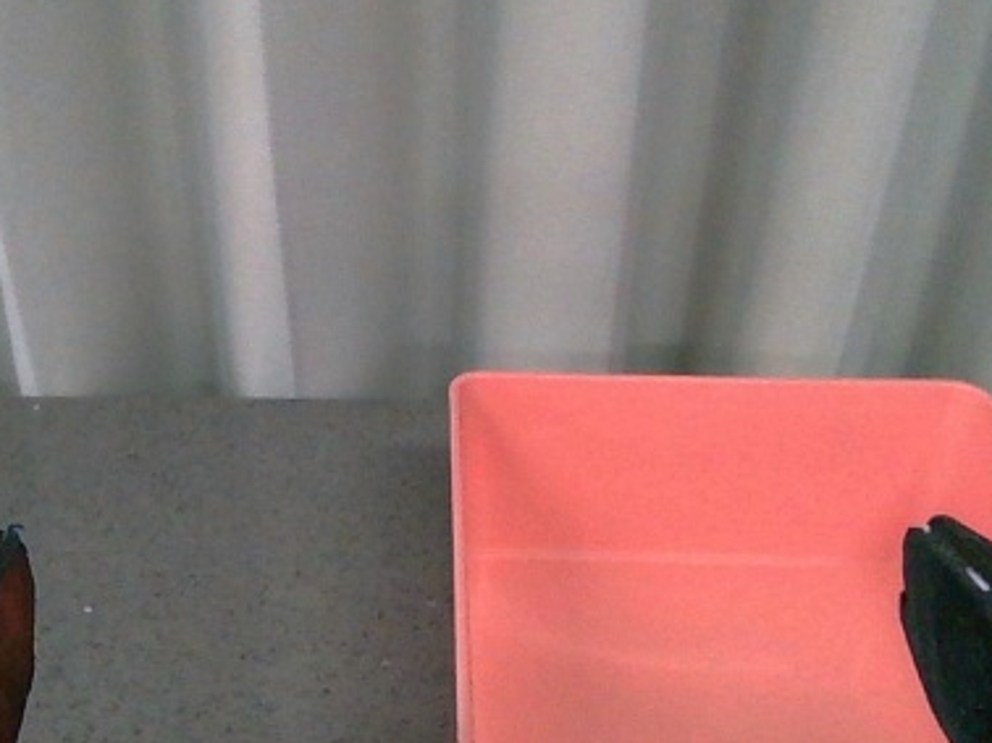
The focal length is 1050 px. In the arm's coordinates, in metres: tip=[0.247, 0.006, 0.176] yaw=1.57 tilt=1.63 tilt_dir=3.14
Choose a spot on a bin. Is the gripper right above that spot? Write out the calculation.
Bin: at (728, 676)
Going straight down, the gripper lands: below the picture
Error right in the picture: about 0.146 m
Error up in the picture: about 0.261 m
Picture right, in the arm's axes = (cos(yaw), sin(yaw)) = (cos(1.57), sin(1.57)) = (0.001, 1.000)
Picture up, in the arm's axes = (-sin(yaw), cos(yaw)) = (-1.000, 0.001)
Move = error right * picture right + error up * picture up = 0.146 * (0.001, 1.000) + 0.261 * (-1.000, 0.001) = (-0.261, 0.146) m
New position = tip + move = (0.247, 0.006) + (-0.261, 0.146) = (-0.014, 0.152) m
Distance to move = sqrt((-0.261)^2 + 0.146^2) = 0.299 m
Lined up (within 0.02 m)? 0.299 >= 0.02, so no
